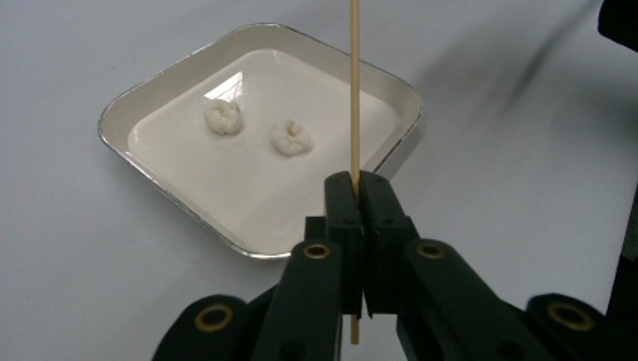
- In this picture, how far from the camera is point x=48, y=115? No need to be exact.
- Approximately 21cm.
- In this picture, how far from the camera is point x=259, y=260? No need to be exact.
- Approximately 16cm.
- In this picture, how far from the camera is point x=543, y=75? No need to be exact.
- Approximately 25cm.
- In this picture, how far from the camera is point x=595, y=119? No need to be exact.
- Approximately 23cm.
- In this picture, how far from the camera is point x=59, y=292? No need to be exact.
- Approximately 15cm.
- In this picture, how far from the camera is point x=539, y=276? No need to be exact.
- Approximately 16cm.
